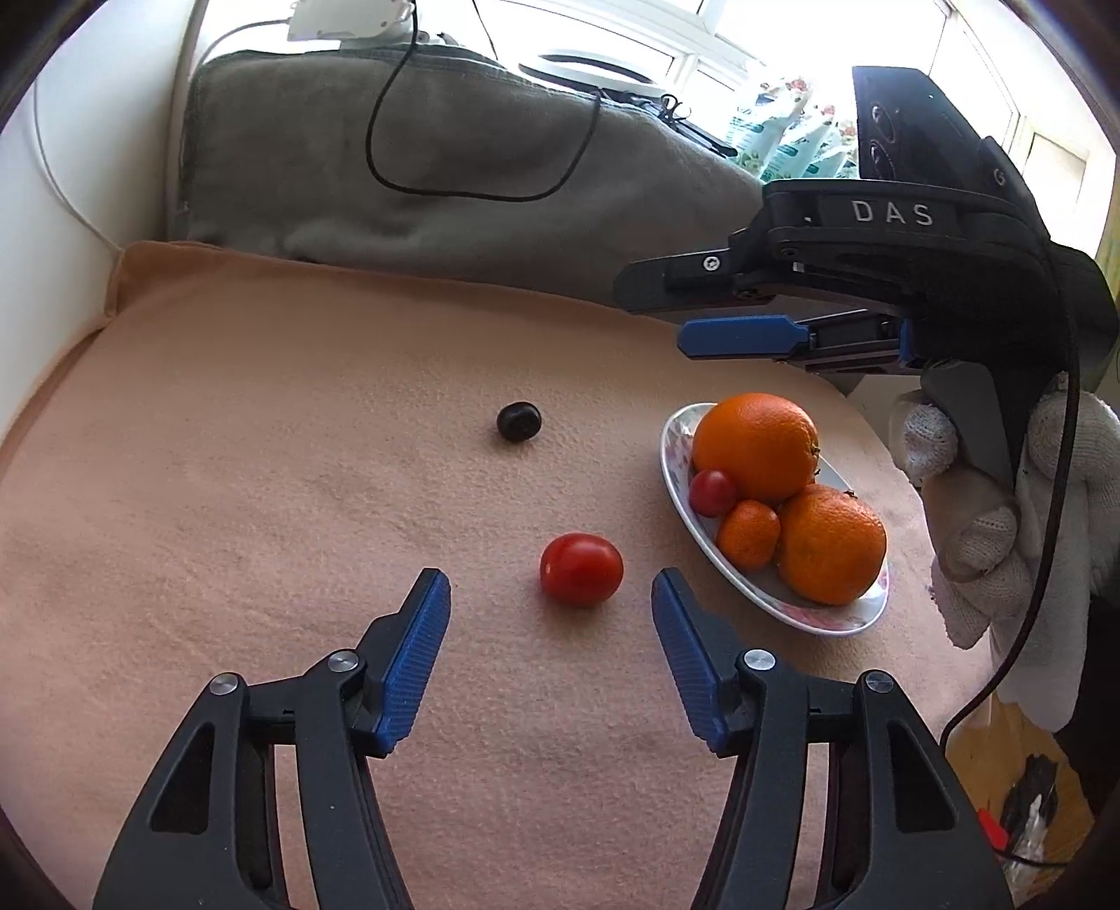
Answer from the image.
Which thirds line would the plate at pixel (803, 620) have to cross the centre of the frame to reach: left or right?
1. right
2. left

2.

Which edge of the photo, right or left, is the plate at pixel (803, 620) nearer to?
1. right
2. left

1.

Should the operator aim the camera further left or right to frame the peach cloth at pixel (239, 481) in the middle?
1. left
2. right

1.

